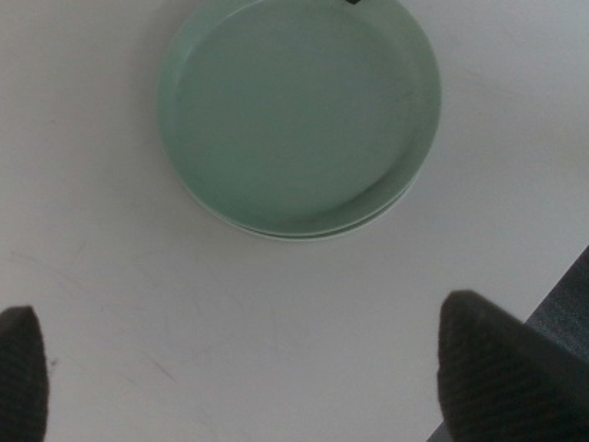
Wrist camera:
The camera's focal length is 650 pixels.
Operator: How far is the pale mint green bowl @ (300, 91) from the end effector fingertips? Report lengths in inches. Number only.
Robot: 14.8
